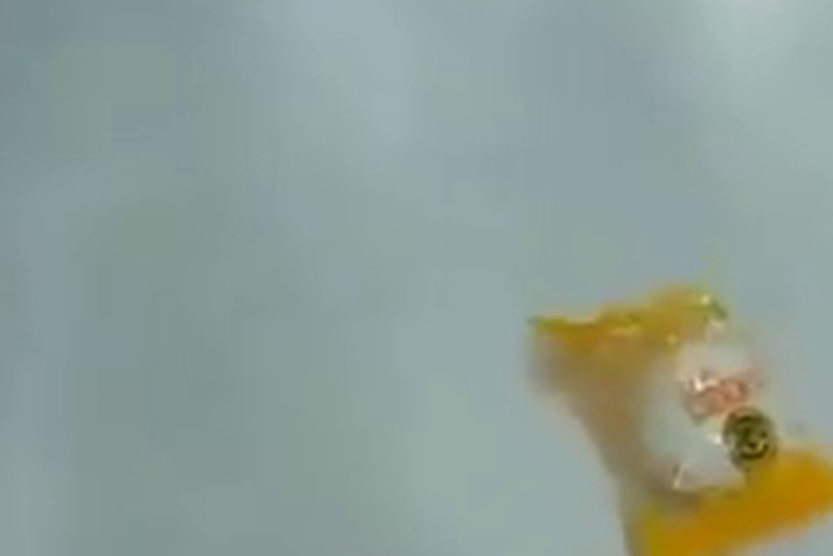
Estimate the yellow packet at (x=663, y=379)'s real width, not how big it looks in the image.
4 cm

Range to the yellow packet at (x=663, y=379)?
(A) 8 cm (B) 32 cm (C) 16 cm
(C)

